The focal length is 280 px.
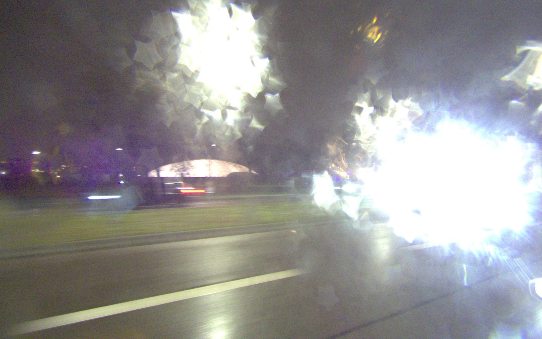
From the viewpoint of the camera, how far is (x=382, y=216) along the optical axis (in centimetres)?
971

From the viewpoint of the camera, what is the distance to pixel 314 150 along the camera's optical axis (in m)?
45.3

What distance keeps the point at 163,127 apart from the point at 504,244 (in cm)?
2023

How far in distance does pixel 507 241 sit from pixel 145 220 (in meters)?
9.00

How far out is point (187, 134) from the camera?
70.1 ft

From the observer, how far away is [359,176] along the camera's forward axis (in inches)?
1382

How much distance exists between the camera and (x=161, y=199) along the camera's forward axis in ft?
46.0

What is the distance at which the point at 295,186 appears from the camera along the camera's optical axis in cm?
3571

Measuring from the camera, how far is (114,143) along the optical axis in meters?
21.7

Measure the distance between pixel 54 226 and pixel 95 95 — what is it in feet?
51.7

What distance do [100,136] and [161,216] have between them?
55.9ft

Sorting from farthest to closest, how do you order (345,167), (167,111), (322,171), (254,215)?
1. (345,167)
2. (322,171)
3. (167,111)
4. (254,215)

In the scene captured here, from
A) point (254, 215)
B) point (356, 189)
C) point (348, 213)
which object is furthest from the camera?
point (356, 189)

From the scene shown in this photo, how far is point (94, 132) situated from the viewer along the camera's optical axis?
19.2 metres

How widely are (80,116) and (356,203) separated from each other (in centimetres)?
1922

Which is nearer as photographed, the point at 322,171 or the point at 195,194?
the point at 195,194

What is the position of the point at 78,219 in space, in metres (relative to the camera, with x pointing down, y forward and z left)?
(1.27, 7.62, 5.33)

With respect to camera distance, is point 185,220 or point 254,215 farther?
point 254,215

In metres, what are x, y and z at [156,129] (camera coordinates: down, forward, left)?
(-3.04, 20.78, 8.68)

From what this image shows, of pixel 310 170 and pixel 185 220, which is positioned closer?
pixel 185 220

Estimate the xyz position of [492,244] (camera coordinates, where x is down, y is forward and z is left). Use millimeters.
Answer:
(1564, 6217, -4913)

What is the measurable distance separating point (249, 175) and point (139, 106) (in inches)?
2200

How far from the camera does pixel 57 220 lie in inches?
290
